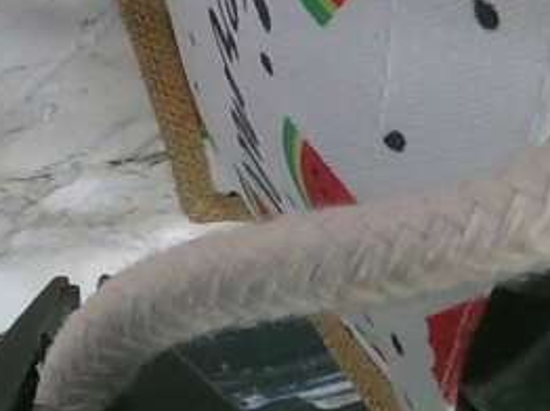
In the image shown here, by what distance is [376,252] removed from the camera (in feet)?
0.23

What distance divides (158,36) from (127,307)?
0.17 meters

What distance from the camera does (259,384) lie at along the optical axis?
372 millimetres

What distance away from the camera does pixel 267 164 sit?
18.3 centimetres

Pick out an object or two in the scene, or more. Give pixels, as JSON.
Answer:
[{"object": "white rope handle", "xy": [437, 227]}]

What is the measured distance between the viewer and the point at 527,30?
0.331 feet

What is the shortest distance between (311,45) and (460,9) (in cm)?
3.5

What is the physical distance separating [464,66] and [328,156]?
4.0 cm

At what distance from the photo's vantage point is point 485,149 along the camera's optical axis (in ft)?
0.37

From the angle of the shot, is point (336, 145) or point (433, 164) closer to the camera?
point (433, 164)

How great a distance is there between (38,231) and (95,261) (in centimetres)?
2.7

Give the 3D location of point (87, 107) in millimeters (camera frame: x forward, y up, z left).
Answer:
(246, 30, 57)

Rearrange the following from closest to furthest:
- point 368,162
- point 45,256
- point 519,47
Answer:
point 519,47 → point 368,162 → point 45,256

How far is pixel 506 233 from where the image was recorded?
6.7cm

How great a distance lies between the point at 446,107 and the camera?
4.58 inches

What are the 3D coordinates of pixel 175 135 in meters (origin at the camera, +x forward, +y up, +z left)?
(0.266, 0.023, 0.033)

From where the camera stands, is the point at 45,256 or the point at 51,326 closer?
the point at 51,326

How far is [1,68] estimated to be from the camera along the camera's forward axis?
0.22 meters
